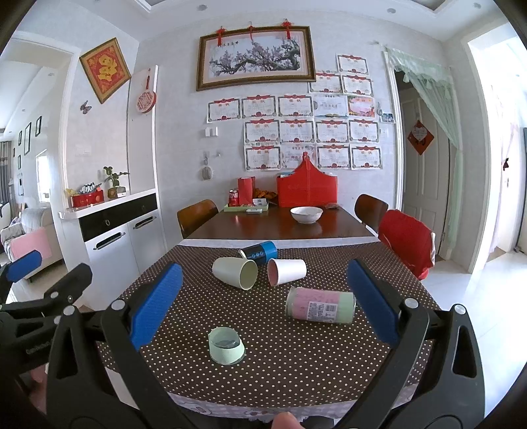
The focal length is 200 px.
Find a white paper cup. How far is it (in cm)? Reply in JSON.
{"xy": [282, 271], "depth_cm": 49.1}
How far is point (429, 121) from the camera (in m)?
1.660
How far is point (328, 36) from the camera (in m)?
1.249
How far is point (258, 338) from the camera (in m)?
0.335
